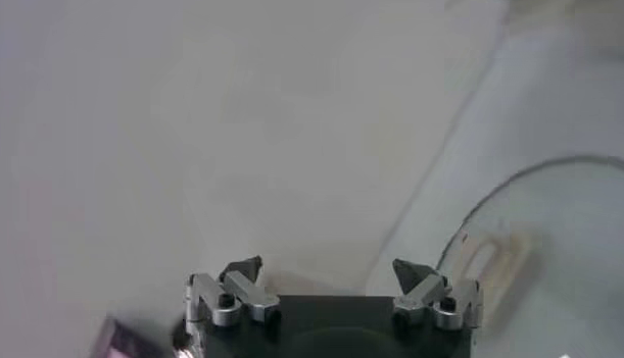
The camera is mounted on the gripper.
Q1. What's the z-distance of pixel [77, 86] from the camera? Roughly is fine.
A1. 23 inches

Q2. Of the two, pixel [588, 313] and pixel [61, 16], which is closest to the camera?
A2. pixel [588, 313]

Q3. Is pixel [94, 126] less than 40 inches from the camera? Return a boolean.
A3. true

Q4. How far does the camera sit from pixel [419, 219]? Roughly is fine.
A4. 23 inches

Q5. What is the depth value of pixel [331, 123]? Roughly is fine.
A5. 24 inches

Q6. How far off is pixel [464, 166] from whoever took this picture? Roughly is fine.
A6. 20 inches

